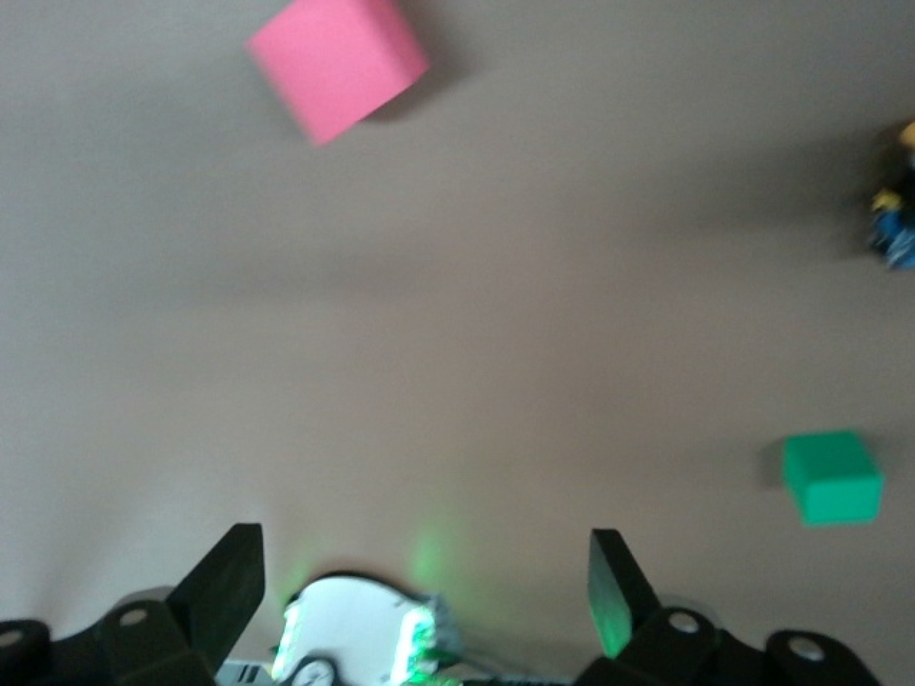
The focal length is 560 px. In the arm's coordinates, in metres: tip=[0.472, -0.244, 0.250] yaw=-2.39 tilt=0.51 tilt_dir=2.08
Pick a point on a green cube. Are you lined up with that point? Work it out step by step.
Green cube: pixel (834, 479)
Going straight down, the gripper lands at: (495, 232)
Error right in the image ≈ 0.256 m
Error up in the image ≈ -0.164 m
Image right, in the arm's axes = (cos(yaw), sin(yaw)) = (cos(-2.39), sin(-2.39)) = (-0.731, -0.683)
Image up, in the arm's axes = (-sin(yaw), cos(yaw)) = (0.683, -0.731)
Move = error right * image right + error up * image up = 0.256 * (-0.731, -0.683) + (-0.164) * (0.683, -0.731) = (-0.299, -0.055) m
Target = tip + move = (0.472, -0.244) + (-0.299, -0.055) = (0.173, -0.299) m
Distance to move = sqrt((-0.299)^2 + (-0.055)^2) = 0.304 m
Lined up (within 0.02 m)? 0.304 >= 0.02, so no
